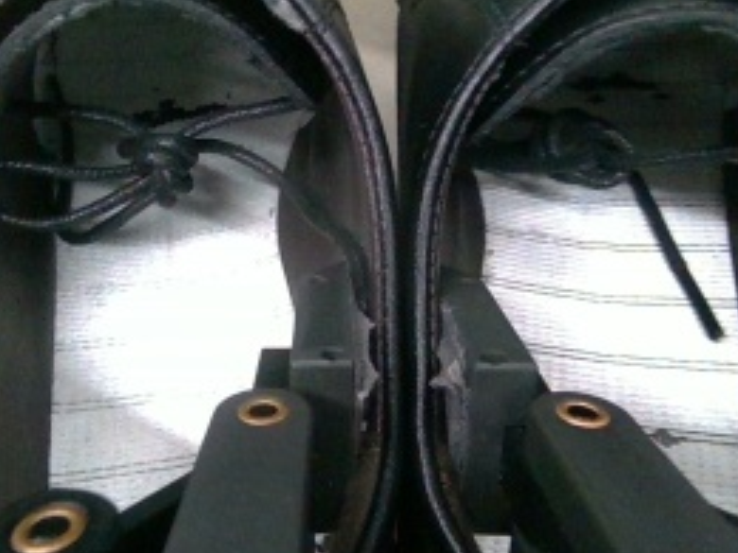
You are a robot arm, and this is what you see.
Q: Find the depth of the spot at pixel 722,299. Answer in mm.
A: 205
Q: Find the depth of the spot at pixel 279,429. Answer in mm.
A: 69
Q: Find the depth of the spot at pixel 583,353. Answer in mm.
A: 202
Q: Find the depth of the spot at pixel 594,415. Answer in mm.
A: 74
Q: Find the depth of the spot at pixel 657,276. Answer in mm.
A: 211
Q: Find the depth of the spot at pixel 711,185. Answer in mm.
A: 213
